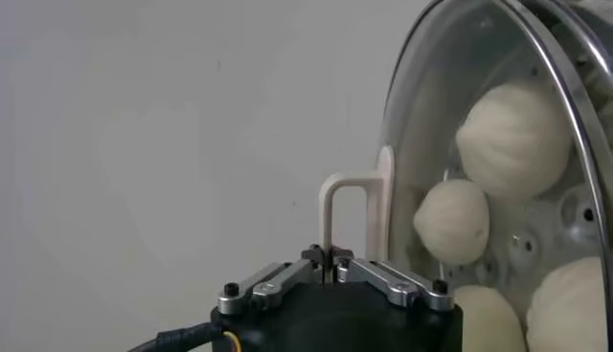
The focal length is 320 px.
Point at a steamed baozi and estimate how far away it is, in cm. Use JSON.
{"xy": [452, 215], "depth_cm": 26.4}
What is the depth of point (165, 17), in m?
0.503
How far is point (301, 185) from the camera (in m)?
0.551
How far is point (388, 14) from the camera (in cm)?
49.3
